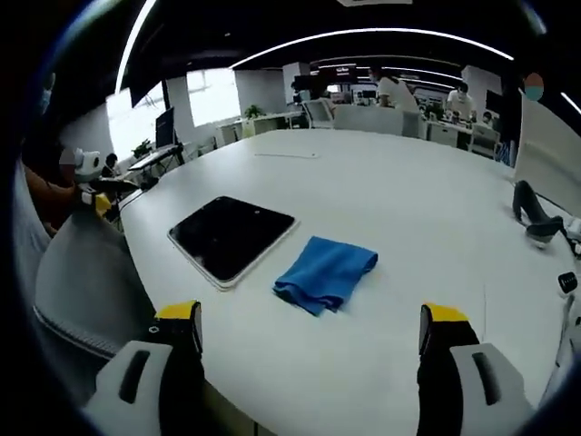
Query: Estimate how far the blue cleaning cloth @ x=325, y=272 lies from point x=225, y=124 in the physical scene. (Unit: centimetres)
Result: 578.2 cm
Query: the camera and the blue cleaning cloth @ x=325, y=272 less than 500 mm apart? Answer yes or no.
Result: yes
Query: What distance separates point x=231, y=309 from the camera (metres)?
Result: 0.194 m
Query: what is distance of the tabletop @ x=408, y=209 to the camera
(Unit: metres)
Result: 0.321 m
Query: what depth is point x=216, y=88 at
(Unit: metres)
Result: 4.110 m
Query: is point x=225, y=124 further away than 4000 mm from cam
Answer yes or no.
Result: yes
